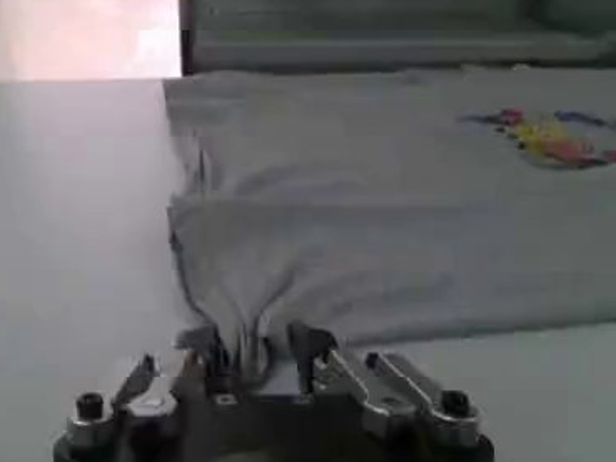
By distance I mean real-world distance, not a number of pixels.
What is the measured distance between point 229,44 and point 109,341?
101.4 centimetres

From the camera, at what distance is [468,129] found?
495 mm

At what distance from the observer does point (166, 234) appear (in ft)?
1.014

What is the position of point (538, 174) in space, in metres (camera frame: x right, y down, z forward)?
(0.160, -0.041, 0.416)

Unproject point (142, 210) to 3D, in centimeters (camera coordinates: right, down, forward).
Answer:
(-10.3, -1.2, 33.1)

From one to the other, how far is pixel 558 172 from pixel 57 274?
0.343 metres

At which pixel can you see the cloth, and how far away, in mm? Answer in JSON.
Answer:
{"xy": [438, 212], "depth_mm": 347}

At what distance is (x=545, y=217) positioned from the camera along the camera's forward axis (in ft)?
1.160

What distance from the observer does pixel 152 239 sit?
0.998 feet

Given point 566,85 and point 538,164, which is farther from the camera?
point 566,85

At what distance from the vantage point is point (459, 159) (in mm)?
431

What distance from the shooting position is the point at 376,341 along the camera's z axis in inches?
9.68

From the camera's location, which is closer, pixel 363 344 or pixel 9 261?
pixel 363 344

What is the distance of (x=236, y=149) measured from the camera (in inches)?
16.48

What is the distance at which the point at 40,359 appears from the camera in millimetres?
214

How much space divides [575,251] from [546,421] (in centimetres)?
13.4

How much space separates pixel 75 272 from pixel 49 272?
14 mm
